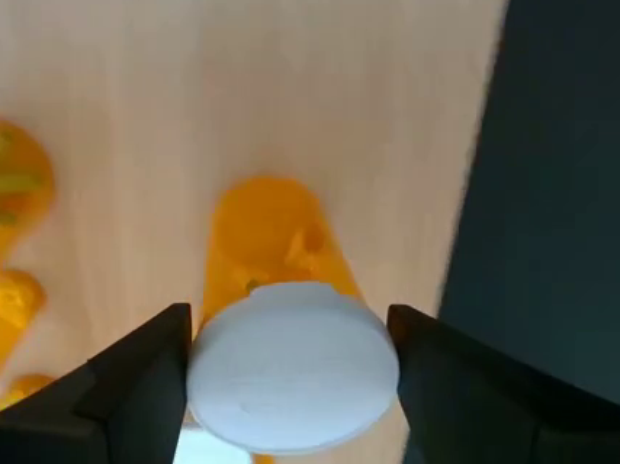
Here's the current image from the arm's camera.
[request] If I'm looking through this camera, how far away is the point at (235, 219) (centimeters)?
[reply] 13.4 cm
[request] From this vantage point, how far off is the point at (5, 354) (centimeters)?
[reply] 13.9 cm
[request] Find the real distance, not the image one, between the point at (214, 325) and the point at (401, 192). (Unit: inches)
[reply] 3.2 in
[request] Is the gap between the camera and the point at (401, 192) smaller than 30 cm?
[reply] Yes
